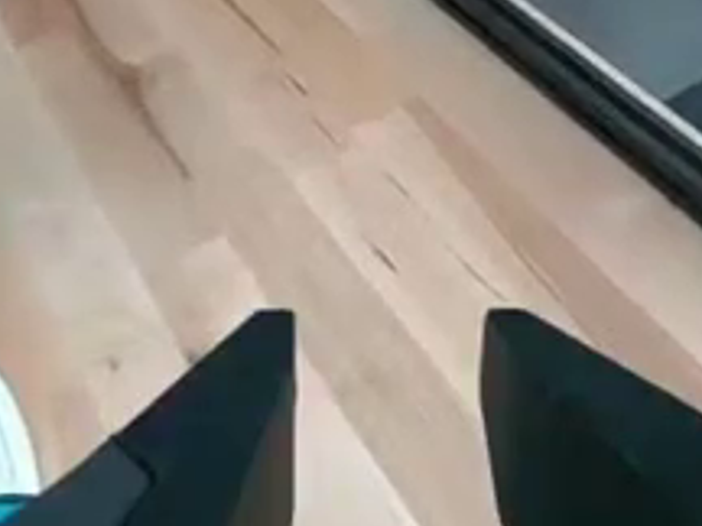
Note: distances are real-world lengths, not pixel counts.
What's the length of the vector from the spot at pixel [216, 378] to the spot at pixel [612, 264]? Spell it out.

Forty centimetres.

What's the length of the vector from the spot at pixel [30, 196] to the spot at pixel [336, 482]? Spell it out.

Twenty-four centimetres.

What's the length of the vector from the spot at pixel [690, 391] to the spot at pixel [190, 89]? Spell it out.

Thirty-one centimetres.

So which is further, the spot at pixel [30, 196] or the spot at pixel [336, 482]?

The spot at pixel [30, 196].

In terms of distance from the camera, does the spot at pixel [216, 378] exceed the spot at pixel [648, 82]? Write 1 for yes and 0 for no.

0

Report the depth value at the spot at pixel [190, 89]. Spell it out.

Fifty-nine centimetres.

